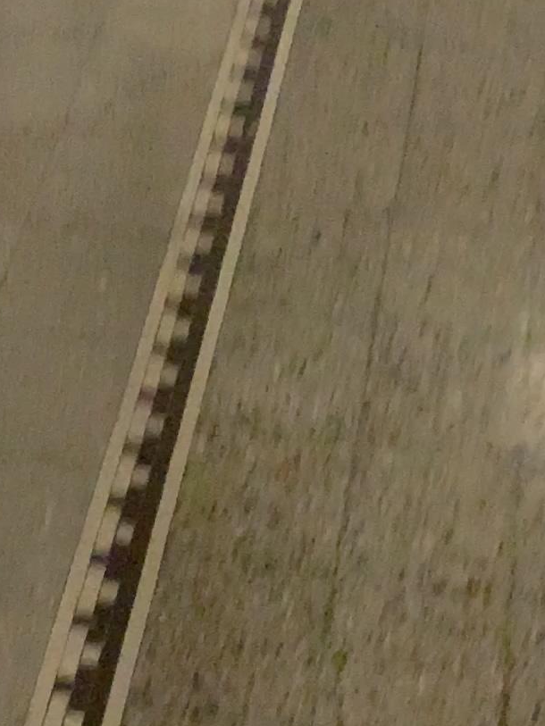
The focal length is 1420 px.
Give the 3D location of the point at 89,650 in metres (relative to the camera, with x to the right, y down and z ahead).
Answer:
(-0.20, 0.31, 1.54)

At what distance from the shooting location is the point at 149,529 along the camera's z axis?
1649mm

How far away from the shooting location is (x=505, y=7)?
232 centimetres

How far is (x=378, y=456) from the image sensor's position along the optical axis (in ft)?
5.63

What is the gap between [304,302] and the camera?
1.89 metres

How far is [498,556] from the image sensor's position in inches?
63.9

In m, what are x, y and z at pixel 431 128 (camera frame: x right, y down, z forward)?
(0.24, -0.35, 2.12)

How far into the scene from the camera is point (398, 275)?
6.30 ft

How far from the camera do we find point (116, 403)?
177 centimetres

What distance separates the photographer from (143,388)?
1.78 meters

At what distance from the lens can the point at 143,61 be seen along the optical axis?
2.21 metres
